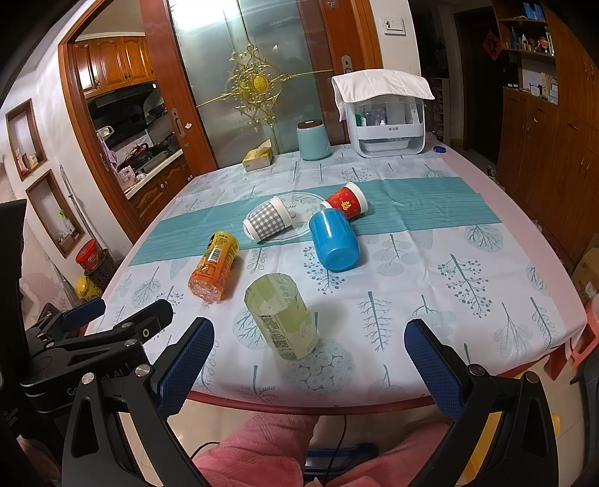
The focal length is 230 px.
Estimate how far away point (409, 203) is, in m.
0.495
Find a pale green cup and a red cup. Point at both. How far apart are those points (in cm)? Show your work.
Pale green cup: at (285, 315), depth ~ 22.4 cm
Red cup: at (346, 202), depth ~ 44.6 cm
Offset in the image plane ~ 19.3 cm
Depth offset = 44.6 - 22.4 = 22.2 cm
Straight-line distance = sqrt(offset in the image plane**2 + depth offset**2) = sqrt(19.3**2 + 22.2**2) = 29.4 cm
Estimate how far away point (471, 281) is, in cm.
31.1
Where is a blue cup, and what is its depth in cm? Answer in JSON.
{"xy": [335, 240], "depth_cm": 36.2}
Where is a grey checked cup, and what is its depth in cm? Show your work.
Location: (268, 222)
Edge pixels: (247, 231), (286, 209)
Size in pixels = sqrt((286 - 247)**2 + (231 - 209)**2) = 45 px
Actual size ~ 9.1 cm
Depth = focal length * actual size / size in pixels = 230 * 9.1 / 45 = 46.5 cm
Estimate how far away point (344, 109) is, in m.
0.723
